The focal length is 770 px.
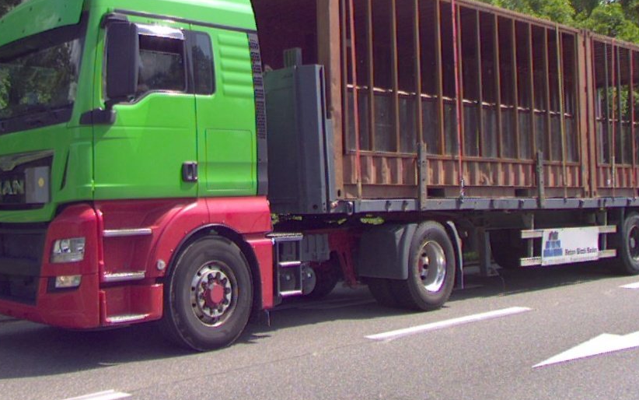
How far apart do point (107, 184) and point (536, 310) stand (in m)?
5.53

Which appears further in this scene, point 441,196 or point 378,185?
point 441,196

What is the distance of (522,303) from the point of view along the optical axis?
1049 centimetres

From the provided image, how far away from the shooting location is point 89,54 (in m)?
6.27

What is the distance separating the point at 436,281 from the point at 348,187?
2.06 m

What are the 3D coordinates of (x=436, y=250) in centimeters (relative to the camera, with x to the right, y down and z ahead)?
(141, 60, 1021)

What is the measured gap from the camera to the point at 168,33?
739 cm

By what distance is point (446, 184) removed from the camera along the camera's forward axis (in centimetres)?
1021

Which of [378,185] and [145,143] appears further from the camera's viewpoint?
[378,185]

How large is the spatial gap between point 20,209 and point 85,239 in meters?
0.90

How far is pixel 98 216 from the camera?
6267 millimetres

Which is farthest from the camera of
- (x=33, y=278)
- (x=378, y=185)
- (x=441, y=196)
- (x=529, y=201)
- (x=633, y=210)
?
(x=633, y=210)

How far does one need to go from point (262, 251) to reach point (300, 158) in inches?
53.3

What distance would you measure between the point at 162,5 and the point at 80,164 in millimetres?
1648

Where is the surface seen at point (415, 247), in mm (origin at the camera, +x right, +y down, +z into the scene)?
(1087, 532, 9567)

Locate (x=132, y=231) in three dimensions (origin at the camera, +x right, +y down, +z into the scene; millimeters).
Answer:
(-1606, 265, 6517)

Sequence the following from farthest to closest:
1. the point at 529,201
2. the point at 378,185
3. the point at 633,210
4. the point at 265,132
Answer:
the point at 633,210 > the point at 529,201 > the point at 378,185 > the point at 265,132

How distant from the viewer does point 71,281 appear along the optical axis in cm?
643

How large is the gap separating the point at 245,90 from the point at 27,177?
225cm

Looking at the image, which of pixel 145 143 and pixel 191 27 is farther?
pixel 191 27

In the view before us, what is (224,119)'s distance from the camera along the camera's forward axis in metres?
7.32

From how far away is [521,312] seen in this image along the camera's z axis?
31.6 ft

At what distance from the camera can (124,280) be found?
22.0 feet
